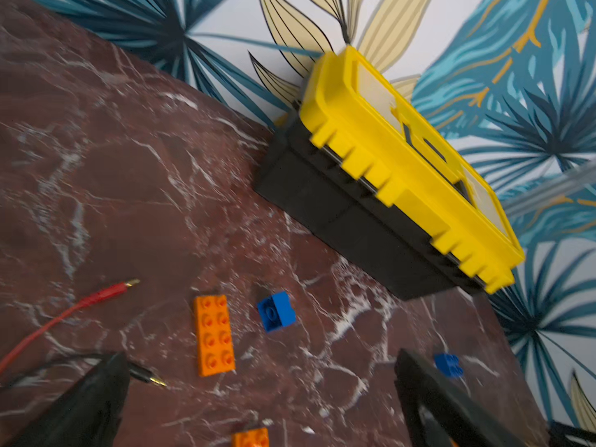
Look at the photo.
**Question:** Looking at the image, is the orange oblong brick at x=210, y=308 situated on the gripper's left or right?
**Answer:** From what I can see, left.

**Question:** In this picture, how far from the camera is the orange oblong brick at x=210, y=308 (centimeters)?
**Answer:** Looks like 26.9 centimetres.

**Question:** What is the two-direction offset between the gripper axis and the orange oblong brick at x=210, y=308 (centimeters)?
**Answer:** The gripper should go 4.8 centimetres left and 11.7 centimetres down.

